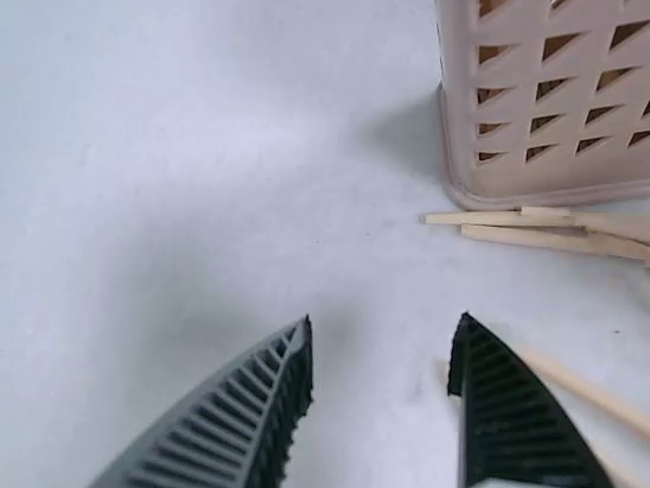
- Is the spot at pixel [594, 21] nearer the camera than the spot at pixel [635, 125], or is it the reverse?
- The spot at pixel [594, 21]
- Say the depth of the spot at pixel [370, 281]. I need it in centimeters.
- 19.9 centimetres
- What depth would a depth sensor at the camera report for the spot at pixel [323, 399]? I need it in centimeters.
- 18.5 centimetres
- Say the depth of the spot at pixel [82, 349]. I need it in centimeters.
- 21.8 centimetres
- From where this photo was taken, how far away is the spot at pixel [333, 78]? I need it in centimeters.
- 24.5 centimetres
